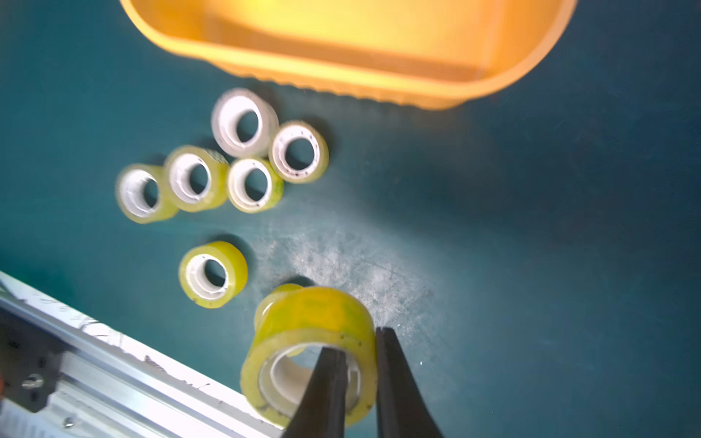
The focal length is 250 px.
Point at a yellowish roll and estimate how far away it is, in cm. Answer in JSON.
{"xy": [186, 157], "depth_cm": 19.3}
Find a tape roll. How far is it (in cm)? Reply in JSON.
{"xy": [210, 295], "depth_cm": 19.6}
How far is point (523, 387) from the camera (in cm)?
18.7
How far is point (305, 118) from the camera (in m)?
0.19
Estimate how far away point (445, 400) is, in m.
0.19
